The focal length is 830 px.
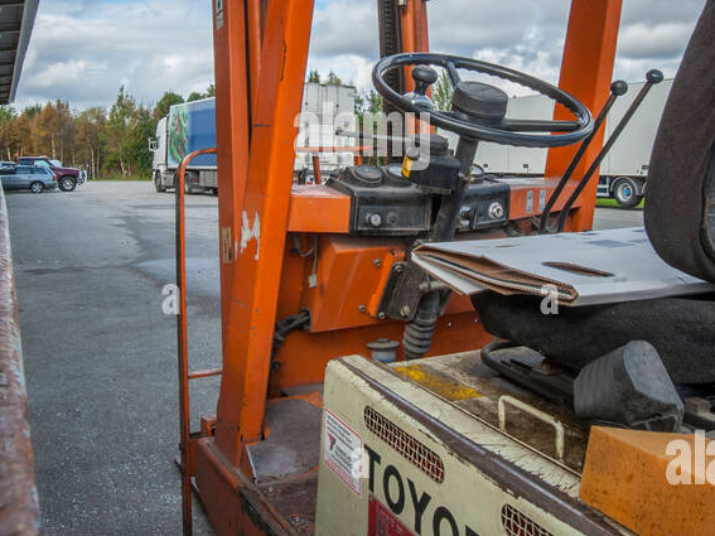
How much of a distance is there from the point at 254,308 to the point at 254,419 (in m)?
0.40

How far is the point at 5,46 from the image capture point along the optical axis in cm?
2949

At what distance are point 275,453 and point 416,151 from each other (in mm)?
1150

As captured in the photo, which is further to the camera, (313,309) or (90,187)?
(90,187)

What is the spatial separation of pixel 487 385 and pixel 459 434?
0.41 m

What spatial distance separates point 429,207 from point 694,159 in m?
1.46

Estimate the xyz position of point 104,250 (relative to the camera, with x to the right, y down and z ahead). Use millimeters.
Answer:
(-4475, -343, 14754)

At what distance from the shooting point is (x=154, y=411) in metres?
5.90

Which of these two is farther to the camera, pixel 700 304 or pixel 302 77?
pixel 302 77

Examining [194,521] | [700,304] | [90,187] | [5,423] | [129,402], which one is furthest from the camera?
[90,187]

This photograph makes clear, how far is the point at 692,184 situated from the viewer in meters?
1.52

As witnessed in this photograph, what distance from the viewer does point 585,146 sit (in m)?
2.69

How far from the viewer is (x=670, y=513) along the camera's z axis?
121 centimetres

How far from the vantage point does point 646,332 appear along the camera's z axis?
1.65 meters

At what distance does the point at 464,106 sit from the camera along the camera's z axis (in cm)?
248

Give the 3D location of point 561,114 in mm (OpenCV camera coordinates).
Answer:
(846, -642, 3402)

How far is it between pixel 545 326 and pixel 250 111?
175 centimetres

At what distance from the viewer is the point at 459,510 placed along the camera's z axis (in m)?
1.62

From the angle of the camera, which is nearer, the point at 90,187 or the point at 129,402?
the point at 129,402

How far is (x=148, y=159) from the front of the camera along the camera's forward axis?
76.9m

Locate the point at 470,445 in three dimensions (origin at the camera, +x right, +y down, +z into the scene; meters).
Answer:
(0.22, 0.34, 1.63)

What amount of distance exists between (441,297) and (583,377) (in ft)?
3.80

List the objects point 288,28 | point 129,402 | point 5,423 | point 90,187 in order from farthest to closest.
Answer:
point 90,187 > point 129,402 > point 288,28 > point 5,423
